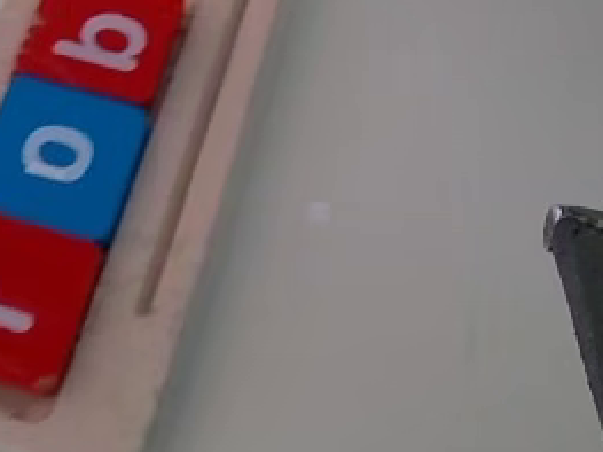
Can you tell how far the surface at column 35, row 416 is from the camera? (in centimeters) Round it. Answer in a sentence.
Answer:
The camera is separated from the surface at column 35, row 416 by 17 centimeters.
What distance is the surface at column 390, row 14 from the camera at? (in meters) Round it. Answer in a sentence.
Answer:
The surface at column 390, row 14 is at a depth of 0.21 meters.
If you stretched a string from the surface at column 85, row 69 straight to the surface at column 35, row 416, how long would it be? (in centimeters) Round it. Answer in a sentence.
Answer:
distance from the surface at column 85, row 69 to the surface at column 35, row 416 is roughly 7 centimeters
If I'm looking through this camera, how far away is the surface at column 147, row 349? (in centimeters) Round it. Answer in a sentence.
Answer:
Relative to the camera, the surface at column 147, row 349 sits at a depth of 17 centimeters.
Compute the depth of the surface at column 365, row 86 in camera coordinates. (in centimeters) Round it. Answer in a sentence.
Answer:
The surface at column 365, row 86 has a depth from the camera of 21 centimeters.
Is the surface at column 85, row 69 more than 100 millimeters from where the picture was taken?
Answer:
yep
